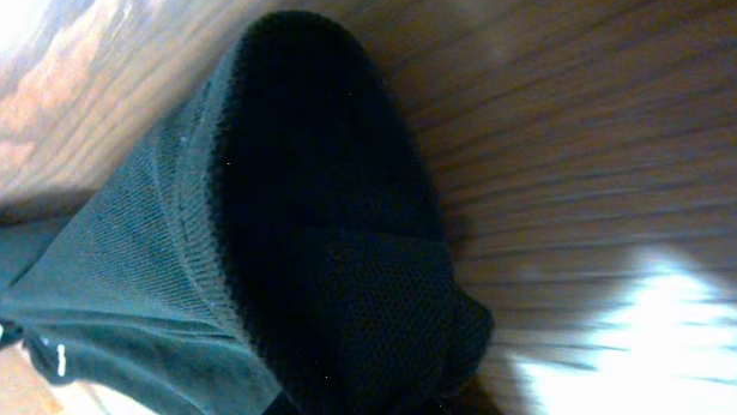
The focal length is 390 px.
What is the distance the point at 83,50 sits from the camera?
0.377ft

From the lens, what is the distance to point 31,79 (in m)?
0.14

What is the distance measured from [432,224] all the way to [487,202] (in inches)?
0.41

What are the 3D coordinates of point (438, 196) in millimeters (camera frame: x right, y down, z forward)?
(13, -2, 73)

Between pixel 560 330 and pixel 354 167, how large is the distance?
1.91 inches

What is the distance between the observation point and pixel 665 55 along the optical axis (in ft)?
0.15

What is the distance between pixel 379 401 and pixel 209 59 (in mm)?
79

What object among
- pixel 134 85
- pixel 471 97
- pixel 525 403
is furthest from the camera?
pixel 134 85

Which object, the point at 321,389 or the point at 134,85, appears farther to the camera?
the point at 134,85

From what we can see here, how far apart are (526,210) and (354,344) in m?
0.04

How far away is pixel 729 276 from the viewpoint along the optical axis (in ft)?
0.18

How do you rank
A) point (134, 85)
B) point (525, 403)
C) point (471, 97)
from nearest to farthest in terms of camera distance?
point (471, 97)
point (525, 403)
point (134, 85)

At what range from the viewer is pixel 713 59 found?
0.146 feet

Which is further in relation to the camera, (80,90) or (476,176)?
(80,90)

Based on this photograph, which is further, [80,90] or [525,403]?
[80,90]

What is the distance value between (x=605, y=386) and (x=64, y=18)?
167mm

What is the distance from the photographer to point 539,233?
0.07m

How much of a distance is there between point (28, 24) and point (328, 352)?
14.8 cm

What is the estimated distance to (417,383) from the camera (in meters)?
0.07

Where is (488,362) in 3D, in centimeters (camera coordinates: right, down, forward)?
(2.6, 3.4, 8.6)

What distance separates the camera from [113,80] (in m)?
0.11

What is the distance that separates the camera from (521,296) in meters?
0.07

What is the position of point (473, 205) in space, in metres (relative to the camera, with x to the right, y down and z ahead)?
(0.019, 0.000, 0.070)
